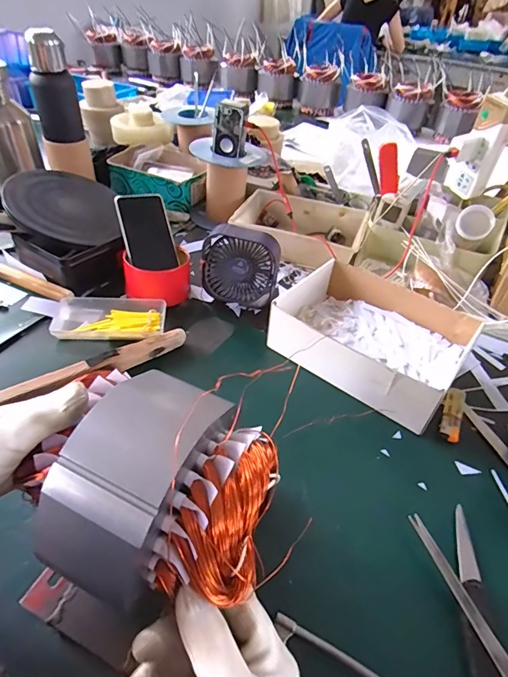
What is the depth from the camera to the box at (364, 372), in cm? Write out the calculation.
Edge pixels: (273, 301), (443, 395)
Actual size across the line of sight: about 27.5 cm
Size in pixels = sqrt((443 - 273)^2 + (395 - 301)^2) = 194 px
Focal length: about 410 px
Distance from the camera = focal length * actual size / size in pixels = 410 * 27.5 / 194 = 58.1 cm
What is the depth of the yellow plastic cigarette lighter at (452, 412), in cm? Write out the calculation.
Edge pixels: (456, 388), (448, 441)
Actual size across the line of sight: about 6.9 cm
Size in pixels = sqrt((456 - 448)^2 + (441 - 388)^2) = 54 px
Distance from the camera = focal length * actual size / size in pixels = 410 * 6.9 / 54 = 52.4 cm
